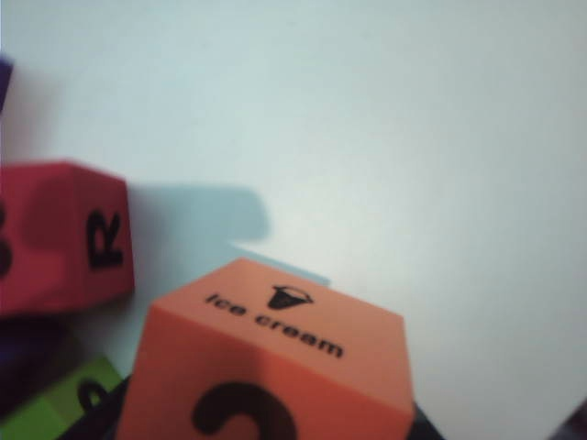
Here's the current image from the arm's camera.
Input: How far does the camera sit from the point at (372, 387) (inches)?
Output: 3.1 inches
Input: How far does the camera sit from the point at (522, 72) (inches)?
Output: 7.4 inches
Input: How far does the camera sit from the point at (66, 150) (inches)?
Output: 7.0 inches
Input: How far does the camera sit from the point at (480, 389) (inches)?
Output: 7.5 inches
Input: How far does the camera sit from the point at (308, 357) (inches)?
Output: 3.3 inches
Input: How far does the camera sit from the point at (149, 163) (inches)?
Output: 7.1 inches
